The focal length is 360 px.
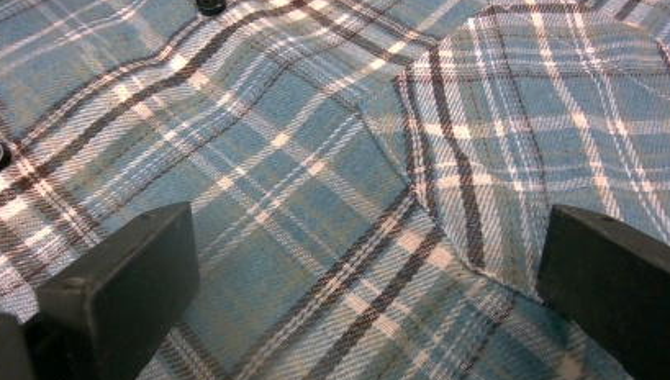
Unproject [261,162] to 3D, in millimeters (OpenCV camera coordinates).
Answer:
(-18, -7, 86)

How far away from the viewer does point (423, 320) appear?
0.07 m

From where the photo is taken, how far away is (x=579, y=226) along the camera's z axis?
60mm

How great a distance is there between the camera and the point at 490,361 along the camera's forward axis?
66mm

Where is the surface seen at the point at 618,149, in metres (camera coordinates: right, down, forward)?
(0.071, -0.010, 0.088)

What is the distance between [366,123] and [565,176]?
0.160 feet

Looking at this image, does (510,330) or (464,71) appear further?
(464,71)

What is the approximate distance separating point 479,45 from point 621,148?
0.151 feet

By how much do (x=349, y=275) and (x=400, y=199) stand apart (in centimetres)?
2.0

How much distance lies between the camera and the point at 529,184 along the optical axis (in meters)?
0.08

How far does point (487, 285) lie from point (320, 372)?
1.45 inches

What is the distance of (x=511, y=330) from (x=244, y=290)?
0.175 ft

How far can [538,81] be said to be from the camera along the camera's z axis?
98 mm

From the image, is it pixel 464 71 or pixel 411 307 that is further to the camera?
pixel 464 71

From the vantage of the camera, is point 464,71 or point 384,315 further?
point 464,71

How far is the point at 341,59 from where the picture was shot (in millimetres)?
102

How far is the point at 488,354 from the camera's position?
6.7 cm

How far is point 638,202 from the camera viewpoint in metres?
0.08

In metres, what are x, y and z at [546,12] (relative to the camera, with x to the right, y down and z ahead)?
(0.065, -0.055, 0.109)

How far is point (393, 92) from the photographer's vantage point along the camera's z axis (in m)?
0.09
